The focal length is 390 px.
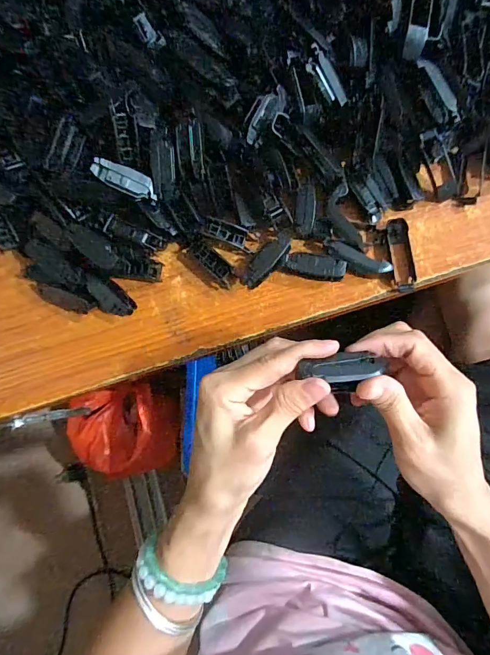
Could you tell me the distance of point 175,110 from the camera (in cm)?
27.9

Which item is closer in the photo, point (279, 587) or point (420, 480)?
point (420, 480)

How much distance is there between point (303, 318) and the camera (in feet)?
1.023

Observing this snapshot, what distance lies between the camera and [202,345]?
1.063 ft

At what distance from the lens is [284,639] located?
1.079 feet

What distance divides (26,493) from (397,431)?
1.031 metres

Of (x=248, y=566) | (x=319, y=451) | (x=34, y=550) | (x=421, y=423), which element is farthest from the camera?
(x=34, y=550)

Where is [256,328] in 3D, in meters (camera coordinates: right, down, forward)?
(0.010, 0.000, 0.317)

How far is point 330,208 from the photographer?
1.001 ft

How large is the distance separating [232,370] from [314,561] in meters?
0.238

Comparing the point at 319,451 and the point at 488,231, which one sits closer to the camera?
the point at 488,231

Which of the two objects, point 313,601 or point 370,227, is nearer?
point 370,227

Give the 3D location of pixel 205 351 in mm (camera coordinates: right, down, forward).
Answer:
(-31, 19, 323)

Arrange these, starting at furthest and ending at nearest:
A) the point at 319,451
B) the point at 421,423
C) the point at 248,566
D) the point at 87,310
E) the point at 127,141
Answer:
the point at 319,451 > the point at 248,566 > the point at 87,310 > the point at 127,141 > the point at 421,423

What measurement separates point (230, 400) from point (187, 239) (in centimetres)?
14.3

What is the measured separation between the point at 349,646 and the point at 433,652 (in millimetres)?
69

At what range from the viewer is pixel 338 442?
0.445 meters

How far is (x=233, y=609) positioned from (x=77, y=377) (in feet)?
0.823

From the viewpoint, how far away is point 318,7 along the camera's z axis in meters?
0.266

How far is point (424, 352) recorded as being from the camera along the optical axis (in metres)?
0.226

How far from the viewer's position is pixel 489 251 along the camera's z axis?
0.291 m

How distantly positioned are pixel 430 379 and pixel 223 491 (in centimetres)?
13.6

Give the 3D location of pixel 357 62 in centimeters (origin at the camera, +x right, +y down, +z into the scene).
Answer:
(8.2, -19.2, 27.2)
